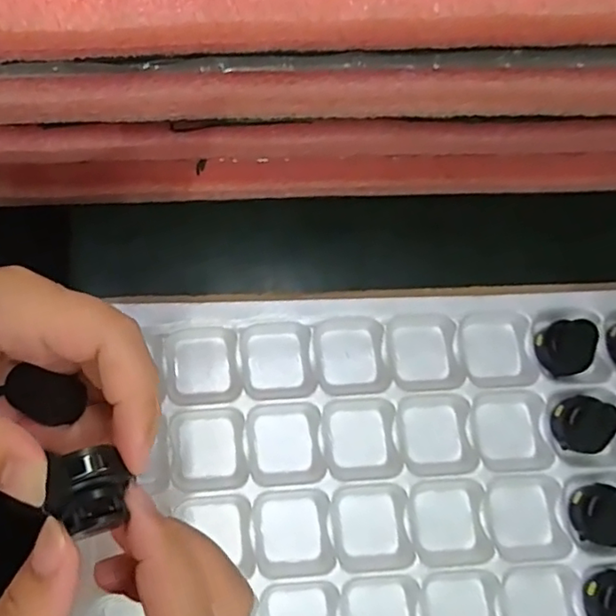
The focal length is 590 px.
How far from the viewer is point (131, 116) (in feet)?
0.78

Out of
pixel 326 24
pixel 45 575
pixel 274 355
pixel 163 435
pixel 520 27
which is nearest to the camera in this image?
pixel 45 575

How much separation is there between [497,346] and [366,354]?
0.08 m

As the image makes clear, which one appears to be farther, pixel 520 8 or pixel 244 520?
pixel 244 520

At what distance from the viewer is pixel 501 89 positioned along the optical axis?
0.26m

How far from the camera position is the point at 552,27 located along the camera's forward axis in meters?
0.23

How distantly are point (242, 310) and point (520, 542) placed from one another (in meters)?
0.20

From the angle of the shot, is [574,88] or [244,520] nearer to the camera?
[574,88]

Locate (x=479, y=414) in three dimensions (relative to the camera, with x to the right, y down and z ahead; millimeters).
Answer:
(93, 60, 367)

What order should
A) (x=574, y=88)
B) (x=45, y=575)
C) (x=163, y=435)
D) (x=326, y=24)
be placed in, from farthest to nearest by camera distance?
1. (x=163, y=435)
2. (x=574, y=88)
3. (x=326, y=24)
4. (x=45, y=575)

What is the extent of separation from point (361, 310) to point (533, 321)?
0.10m

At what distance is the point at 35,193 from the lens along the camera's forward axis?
1.045 feet

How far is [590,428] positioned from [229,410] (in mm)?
198

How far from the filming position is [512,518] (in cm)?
36.1

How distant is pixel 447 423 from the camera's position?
36.1 centimetres

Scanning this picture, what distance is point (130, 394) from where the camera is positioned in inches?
6.92

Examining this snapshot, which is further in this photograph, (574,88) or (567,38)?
(574,88)

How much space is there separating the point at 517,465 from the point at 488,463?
0.053ft

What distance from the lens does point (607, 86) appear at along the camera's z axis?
264 millimetres

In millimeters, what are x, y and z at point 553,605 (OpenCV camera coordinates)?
(125, 158, 358)

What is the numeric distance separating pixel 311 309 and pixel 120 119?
0.16m

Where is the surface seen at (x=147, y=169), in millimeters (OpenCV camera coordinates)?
(-92, -79, 321)

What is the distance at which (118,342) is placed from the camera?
0.575 feet
